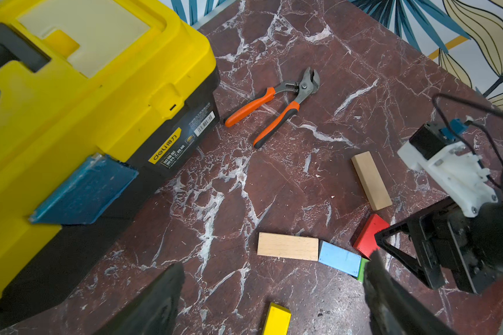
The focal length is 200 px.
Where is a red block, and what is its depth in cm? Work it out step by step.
Position in the image: (365, 244)
Edge pixels: (362, 253), (382, 218)
Apparent size = sqrt((382 - 362)^2 + (253 - 218)^2) = 40 px
Actual size ≈ 6.1 cm
Depth = focal length * actual size / apparent size = 200 * 6.1 / 40 = 30.5 cm
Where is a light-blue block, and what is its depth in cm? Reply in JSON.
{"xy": [338, 258], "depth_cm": 28.9}
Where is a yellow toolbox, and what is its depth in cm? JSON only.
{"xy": [107, 75], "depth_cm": 16.4}
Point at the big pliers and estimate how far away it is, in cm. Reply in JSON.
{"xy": [306, 87], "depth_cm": 37.1}
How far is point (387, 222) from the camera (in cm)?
32.4
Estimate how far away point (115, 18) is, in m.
0.18
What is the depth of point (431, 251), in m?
0.19
